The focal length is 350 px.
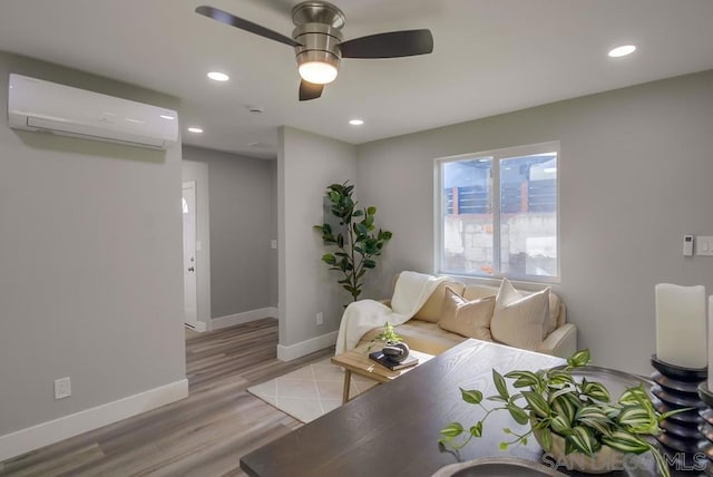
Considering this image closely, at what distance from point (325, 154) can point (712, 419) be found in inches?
154

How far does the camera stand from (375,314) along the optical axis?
3570 mm

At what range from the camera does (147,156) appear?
273 centimetres

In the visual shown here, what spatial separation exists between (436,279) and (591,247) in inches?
54.6

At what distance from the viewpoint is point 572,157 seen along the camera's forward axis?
9.95 feet

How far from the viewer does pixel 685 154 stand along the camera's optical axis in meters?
2.55

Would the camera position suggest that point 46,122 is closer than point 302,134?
Yes

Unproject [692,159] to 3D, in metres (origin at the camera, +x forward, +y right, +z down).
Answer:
(2.53, 2.40, -0.56)

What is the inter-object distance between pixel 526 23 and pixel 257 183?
4346 mm

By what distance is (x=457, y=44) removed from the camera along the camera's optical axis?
6.90ft

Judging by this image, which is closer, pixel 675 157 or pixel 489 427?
pixel 489 427

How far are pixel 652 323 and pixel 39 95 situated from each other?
4.42 metres

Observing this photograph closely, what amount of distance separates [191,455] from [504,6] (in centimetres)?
310

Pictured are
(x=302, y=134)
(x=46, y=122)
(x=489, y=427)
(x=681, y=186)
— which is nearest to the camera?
(x=489, y=427)

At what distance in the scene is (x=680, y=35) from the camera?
6.57 ft

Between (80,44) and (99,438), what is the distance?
2516mm

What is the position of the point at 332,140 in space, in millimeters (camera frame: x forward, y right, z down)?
(4320, -292, -1188)

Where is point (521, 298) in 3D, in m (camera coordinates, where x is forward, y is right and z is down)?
(3.04, 1.42, 0.51)

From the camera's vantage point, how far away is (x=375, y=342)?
9.45 ft

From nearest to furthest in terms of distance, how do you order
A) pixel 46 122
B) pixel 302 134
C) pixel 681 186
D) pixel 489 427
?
1. pixel 489 427
2. pixel 46 122
3. pixel 681 186
4. pixel 302 134

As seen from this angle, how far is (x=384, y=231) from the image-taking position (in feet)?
14.4

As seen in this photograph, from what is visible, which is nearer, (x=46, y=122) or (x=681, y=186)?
(x=46, y=122)

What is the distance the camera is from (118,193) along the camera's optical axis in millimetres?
2600
